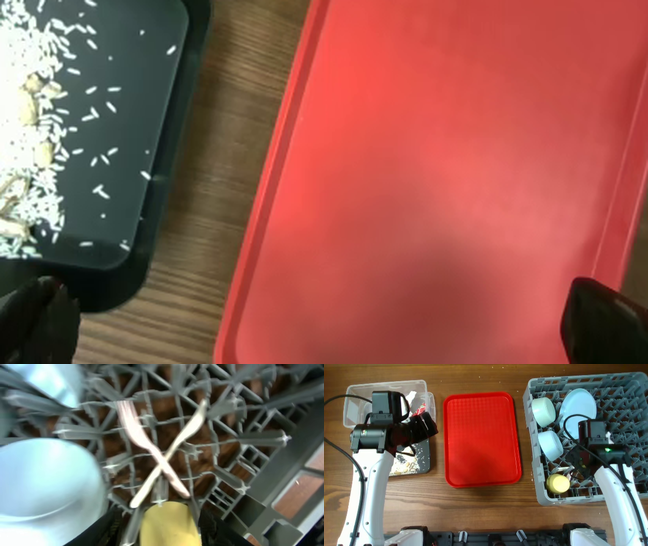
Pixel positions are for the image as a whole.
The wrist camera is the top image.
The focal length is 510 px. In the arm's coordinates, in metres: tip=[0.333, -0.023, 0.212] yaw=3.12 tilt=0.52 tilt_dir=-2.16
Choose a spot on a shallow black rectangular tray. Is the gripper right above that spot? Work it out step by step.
Shallow black rectangular tray: pixel (170, 158)
Spot straight below the gripper: (209, 170)
Offset right in the picture ≈ -0.023 m
Offset up in the picture ≈ 0.010 m
Picture right, in the arm's axes = (cos(yaw), sin(yaw)) = (cos(3.12), sin(3.12)) = (-1.000, 0.022)
Picture up, in the arm's axes = (-sin(yaw), cos(yaw)) = (-0.022, -1.000)
Move = offset right × picture right + offset up × picture up = -0.023 × (-1.000, 0.022) + 0.010 × (-0.022, -1.000) = (0.023, -0.011) m
New position = tip + move = (0.333, -0.023) + (0.023, -0.011) = (0.356, -0.034) m
Distance to move = √(0.023² + (-0.011)²) = 0.025 m
Lined up (within 0.02 m)? 0.025 ≥ 0.02, so no
